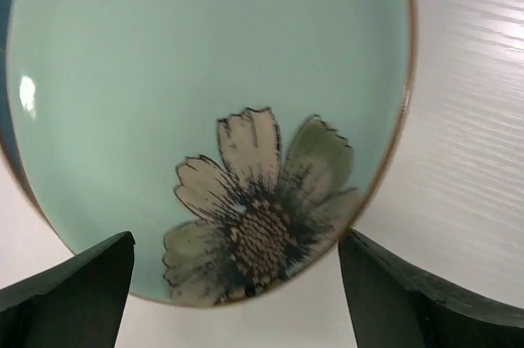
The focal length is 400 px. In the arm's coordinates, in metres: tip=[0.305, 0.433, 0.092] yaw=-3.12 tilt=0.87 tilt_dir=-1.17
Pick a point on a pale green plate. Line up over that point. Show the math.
Pale green plate: pixel (209, 94)
Spot straight below the gripper: (284, 217)
Error right in the picture ~ -0.026 m
Error up in the picture ~ 0.059 m
Picture right, in the arm's axes = (cos(yaw), sin(yaw)) = (cos(-3.12), sin(-3.12)) = (-1.000, -0.022)
Picture up, in the arm's axes = (-sin(yaw), cos(yaw)) = (0.022, -1.000)
Move = error right * picture right + error up * picture up = -0.026 * (-1.000, -0.022) + 0.059 * (0.022, -1.000) = (0.027, -0.058) m
Target = tip + move = (0.305, 0.433) + (0.027, -0.058) = (0.332, 0.375) m
Length of the move = sqrt(0.027**2 + (-0.058)**2) = 0.064 m
Lined up before moving (within 0.02 m)? 0.064 >= 0.02, so no
